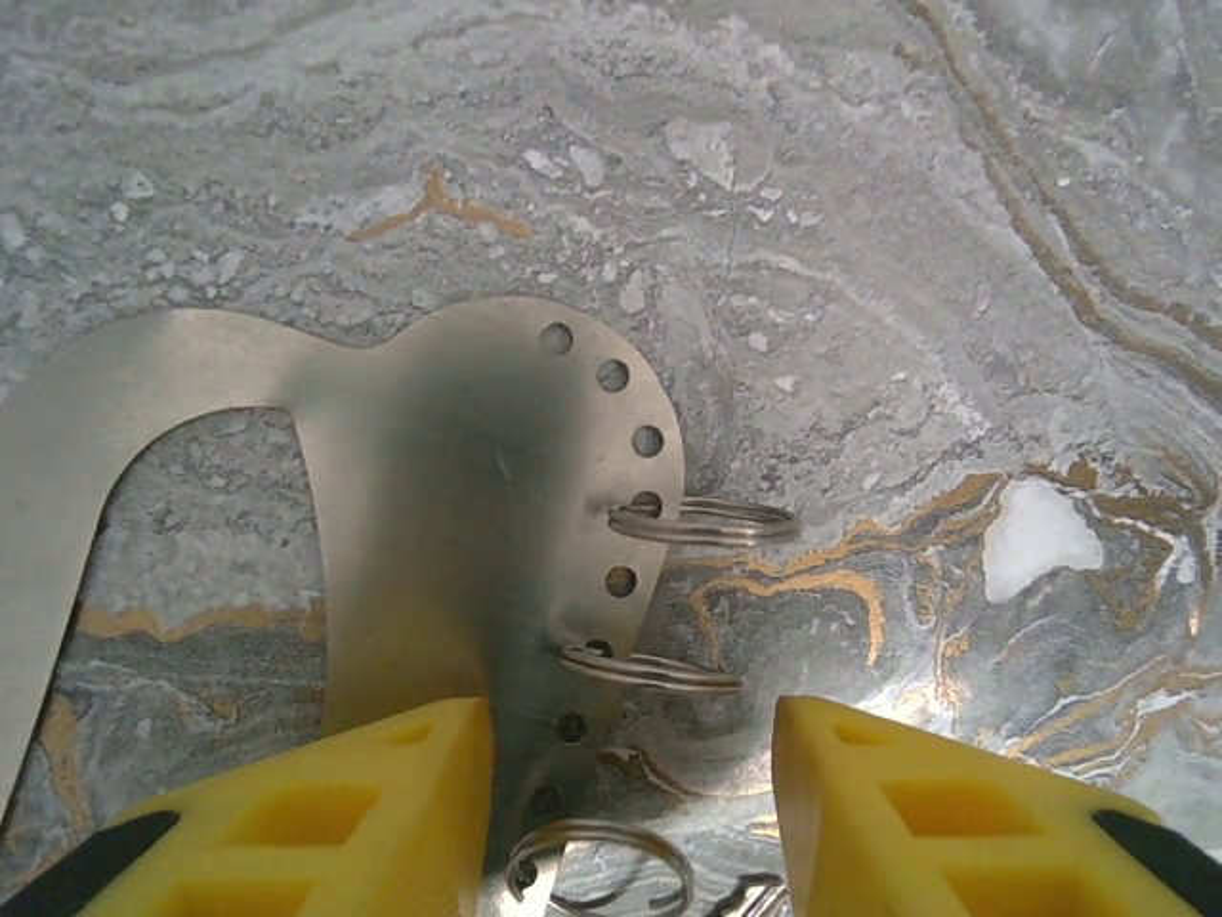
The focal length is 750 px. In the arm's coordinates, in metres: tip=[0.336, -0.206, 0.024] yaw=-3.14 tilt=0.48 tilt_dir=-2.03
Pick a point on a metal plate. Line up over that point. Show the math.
Metal plate: at (468, 447)
Going straight down, the gripper lands at: (617, 718)
Gap right in the picture ≈ -0.019 m
Gap up in the picture ≈ 0.037 m
Picture right, in the arm's axes = (cos(yaw), sin(yaw)) = (cos(-3.14), sin(-3.14)) = (-1.000, -0.002)
Picture up, in the arm's axes = (-sin(yaw), cos(yaw)) = (0.002, -1.000)
Move = gap right · picture right + gap up · picture up = -0.019 · (-1.000, -0.002) + 0.037 · (0.002, -1.000) = (0.019, -0.037) m
New position = tip + move = (0.336, -0.206) + (0.019, -0.037) = (0.355, -0.243) m
Length of the move = √(0.019² + (-0.037)²) = 0.042 m
Lined up before moving (within 0.02 m)? 0.042 ≥ 0.02, so no
